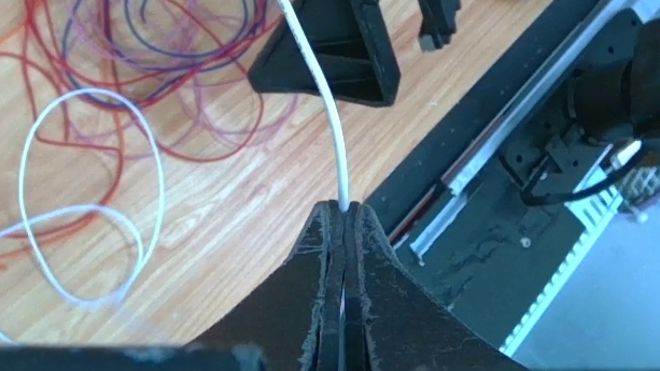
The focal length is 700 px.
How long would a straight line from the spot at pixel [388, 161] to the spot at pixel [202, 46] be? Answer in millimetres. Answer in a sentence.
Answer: I get 154 mm.
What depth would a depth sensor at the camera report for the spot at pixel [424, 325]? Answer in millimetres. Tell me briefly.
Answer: Depth: 84 mm.
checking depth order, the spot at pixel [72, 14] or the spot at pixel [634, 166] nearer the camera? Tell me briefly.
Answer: The spot at pixel [72, 14].
